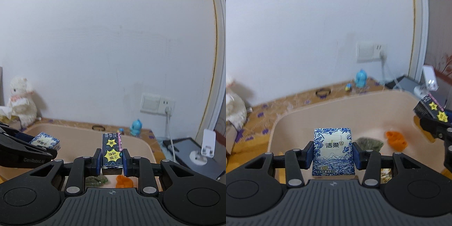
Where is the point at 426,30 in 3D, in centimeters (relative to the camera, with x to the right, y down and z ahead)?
(51.9, -47.8, 51.4)

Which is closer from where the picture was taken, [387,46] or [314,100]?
[314,100]

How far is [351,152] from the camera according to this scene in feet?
0.448

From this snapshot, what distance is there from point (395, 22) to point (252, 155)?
801 millimetres

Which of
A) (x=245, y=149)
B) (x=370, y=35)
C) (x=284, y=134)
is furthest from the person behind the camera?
(x=370, y=35)

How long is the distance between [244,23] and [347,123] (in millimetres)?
473

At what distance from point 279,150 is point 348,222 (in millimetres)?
200

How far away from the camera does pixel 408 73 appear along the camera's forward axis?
2.410ft

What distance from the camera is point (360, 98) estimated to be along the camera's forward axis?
10.35 inches

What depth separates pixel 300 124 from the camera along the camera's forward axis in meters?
0.249

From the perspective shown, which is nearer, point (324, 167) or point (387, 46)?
point (324, 167)

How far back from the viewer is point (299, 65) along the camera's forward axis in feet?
1.525

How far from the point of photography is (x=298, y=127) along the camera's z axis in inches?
9.85

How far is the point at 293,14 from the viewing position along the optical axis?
33.6cm

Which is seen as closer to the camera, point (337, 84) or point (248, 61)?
point (248, 61)

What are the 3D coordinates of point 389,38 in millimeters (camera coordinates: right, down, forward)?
(260, -374, 539)

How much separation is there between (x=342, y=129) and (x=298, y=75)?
410 millimetres

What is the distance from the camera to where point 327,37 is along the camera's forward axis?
0.441m

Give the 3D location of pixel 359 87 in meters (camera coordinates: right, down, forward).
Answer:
(0.086, -0.108, 0.537)

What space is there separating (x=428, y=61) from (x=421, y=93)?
0.265 m

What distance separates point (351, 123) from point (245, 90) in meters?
0.440

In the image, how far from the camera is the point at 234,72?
35.7 cm

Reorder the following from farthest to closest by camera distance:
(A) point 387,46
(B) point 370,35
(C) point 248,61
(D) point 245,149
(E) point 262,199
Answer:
(A) point 387,46 → (B) point 370,35 → (C) point 248,61 → (D) point 245,149 → (E) point 262,199
